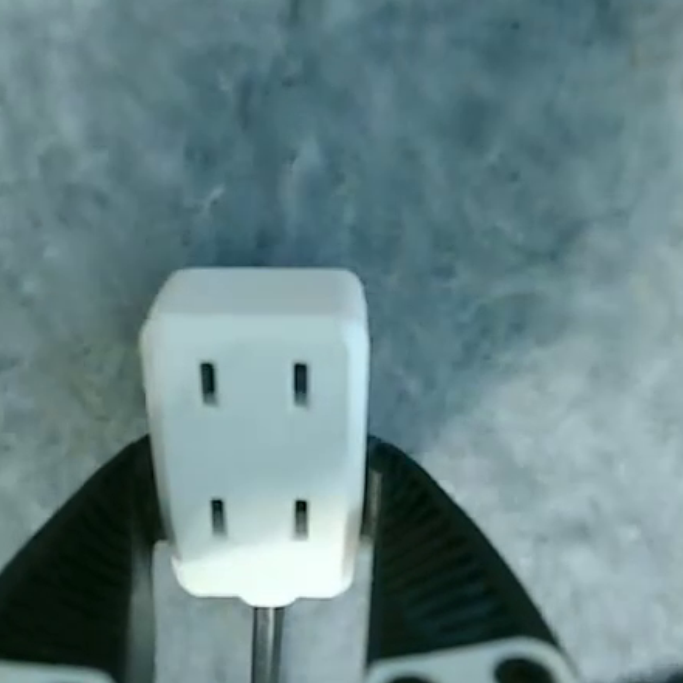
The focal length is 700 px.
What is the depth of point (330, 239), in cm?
10.7
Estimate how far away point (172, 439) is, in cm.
9.8
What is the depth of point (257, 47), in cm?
9.7
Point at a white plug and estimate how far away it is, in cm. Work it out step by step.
Position in the image: (253, 350)
Endpoints: (152, 437), (364, 437)
Size in the image = 364 − 152 = 212 px
Actual size ≈ 3.0 cm
Distance = focal length × actual size / size in the image = 700 × 3.0 / 212 = 9.9 cm
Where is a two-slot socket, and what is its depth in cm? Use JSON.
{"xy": [208, 369], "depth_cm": 9.5}
